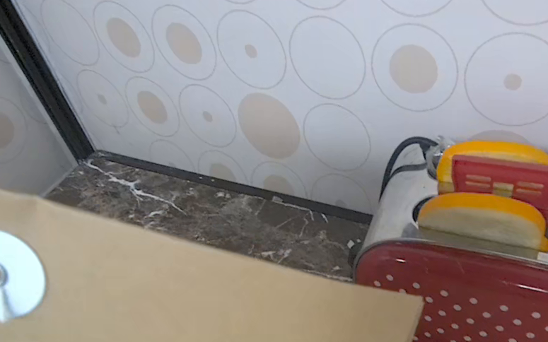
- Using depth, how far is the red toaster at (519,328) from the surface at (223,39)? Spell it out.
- fifty centimetres
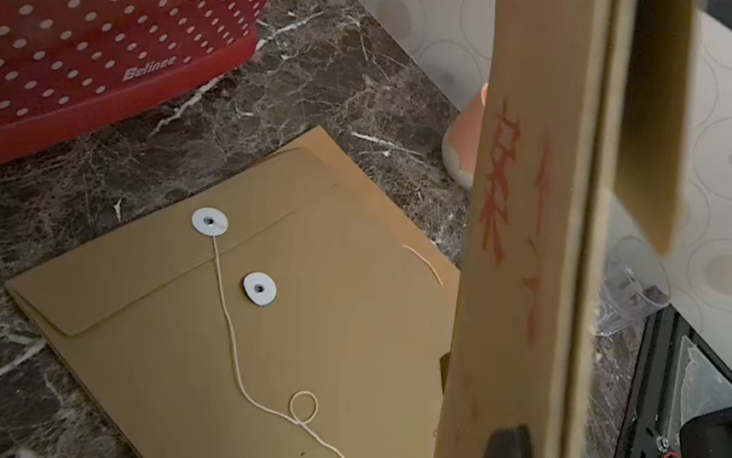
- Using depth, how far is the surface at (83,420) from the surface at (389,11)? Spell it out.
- sixty centimetres
